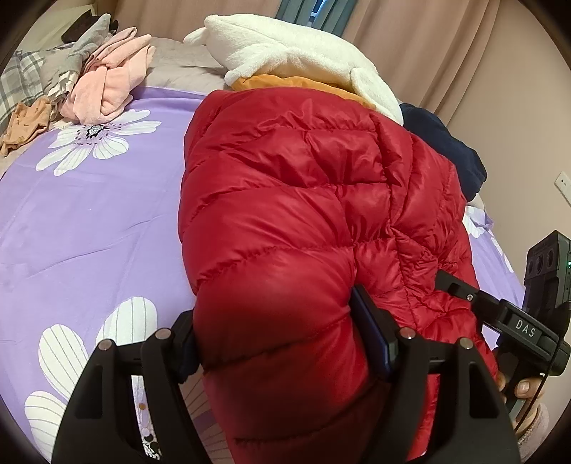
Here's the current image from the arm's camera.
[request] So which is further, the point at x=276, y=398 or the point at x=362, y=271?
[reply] the point at x=362, y=271
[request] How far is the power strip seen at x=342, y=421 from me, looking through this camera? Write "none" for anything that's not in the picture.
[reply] none
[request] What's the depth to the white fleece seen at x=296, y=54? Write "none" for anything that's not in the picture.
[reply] around 277 millimeters
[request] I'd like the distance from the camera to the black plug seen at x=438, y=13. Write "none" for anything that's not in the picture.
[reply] none
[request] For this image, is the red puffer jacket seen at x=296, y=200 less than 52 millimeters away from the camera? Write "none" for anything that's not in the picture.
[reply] nope
